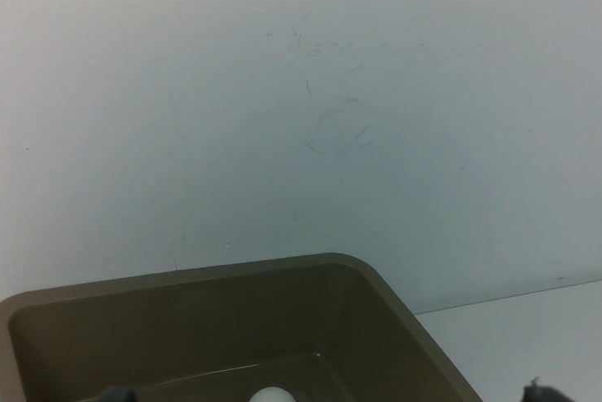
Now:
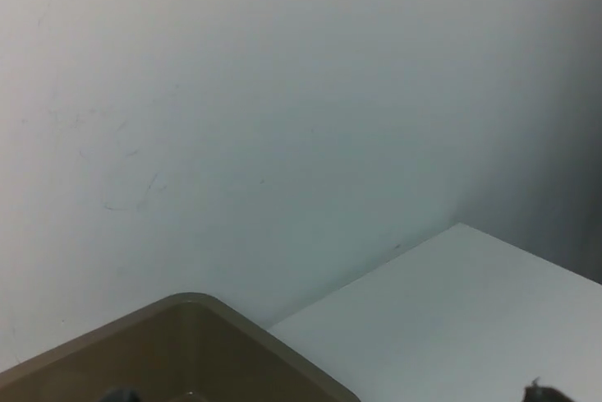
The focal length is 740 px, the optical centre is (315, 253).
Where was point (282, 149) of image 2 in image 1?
[493, 141]
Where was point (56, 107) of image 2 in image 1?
[301, 30]
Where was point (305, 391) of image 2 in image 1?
[444, 399]
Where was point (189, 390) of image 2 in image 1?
[316, 352]
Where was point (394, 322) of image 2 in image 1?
[539, 356]
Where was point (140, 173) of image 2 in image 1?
[351, 122]
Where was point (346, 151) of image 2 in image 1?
[552, 164]
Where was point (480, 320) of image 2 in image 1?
out of view
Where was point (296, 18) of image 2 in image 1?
[562, 9]
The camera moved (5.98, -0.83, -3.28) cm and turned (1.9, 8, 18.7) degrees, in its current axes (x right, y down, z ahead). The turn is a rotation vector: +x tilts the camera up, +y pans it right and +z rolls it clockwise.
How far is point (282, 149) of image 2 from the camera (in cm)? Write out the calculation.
In image 1: (493, 141)
Lens distortion: small
Corrected for the turn = (493, 141) rotated by (-1.9, -8, -18.7) degrees = (348, 134)
Shift in x = 348 - 282 = 66 px
Pixels from centre = 348 - 315 = 33 px
Depth = (focal length · move right - pixels from centre · move ahead) / shift = (740 · 5.98 - 33 · (-3.28)) / 66 = (4425.2 - (-108.24)) / 66 = 4533.44 / 66 = 68.7 cm
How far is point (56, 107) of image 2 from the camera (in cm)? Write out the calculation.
In image 1: (301, 30)
Lens distortion: small
Corrected for the turn = (301, 30) rotated by (-1.9, -8, -18.7) degrees = (131, 85)
Shift in x = 131 - 56 = 75 px
Pixels from centre = 131 - 315 = -184 px
Depth = (focal length · move right - pixels from centre · move ahead) / shift = (740 · 5.98 - (-184) · (-3.28)) / 75 = (4425.2 - 603.52) / 75 = 3821.68 / 75 = 51.0 cm
